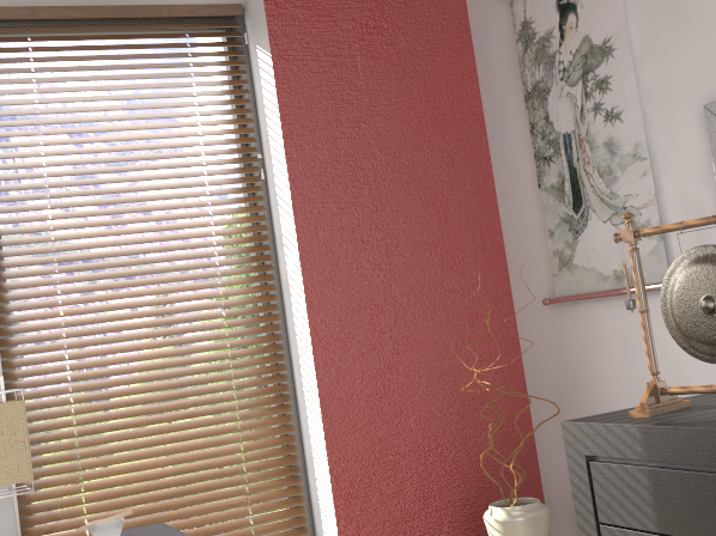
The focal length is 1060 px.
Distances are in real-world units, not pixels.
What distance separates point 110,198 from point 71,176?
15cm

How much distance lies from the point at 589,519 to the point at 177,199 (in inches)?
69.8

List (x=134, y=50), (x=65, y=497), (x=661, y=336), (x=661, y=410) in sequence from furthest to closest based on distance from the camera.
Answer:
(x=134, y=50) → (x=65, y=497) → (x=661, y=336) → (x=661, y=410)

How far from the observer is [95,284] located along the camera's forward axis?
3451 millimetres

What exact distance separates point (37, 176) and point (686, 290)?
2.03 m

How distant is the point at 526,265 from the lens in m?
3.77

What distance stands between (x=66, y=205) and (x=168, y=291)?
437 mm

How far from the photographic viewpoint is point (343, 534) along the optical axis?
3504mm

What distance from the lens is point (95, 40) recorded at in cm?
351

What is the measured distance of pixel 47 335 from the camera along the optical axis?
3.36m

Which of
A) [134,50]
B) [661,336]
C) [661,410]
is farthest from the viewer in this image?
[134,50]

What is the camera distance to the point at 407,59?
3.80 metres

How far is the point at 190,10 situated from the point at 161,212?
0.71 m

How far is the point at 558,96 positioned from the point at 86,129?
1.55m

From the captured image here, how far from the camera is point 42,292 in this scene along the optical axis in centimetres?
337

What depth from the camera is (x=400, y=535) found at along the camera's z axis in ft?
11.8

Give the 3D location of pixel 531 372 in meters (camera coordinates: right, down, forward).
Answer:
(0.61, 0.37, 3.82)

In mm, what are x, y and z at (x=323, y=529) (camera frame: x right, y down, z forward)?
(-116, 881, 3605)

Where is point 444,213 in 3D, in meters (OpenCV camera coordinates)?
(0.31, -0.19, 3.79)

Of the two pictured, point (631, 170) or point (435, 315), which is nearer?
point (631, 170)

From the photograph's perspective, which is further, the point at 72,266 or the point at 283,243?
the point at 283,243

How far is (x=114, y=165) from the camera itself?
3.56 m

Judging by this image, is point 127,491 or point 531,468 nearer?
point 127,491
